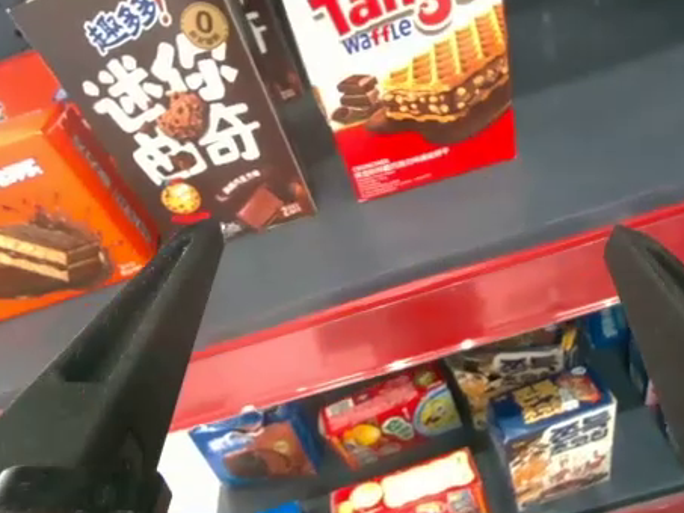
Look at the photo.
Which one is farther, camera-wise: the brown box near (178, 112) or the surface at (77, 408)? The brown box near (178, 112) is further away.
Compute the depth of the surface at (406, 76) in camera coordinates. The depth is 24.3 centimeters.
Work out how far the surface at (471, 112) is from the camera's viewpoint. Maybe 25.9 centimeters.
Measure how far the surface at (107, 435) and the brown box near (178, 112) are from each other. The distance is about 19.8 centimeters.
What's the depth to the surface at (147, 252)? It's 30.4 centimeters away.
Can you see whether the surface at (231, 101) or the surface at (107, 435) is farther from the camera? The surface at (231, 101) is further.
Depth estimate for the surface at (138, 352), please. Depth: 8.6 centimeters.
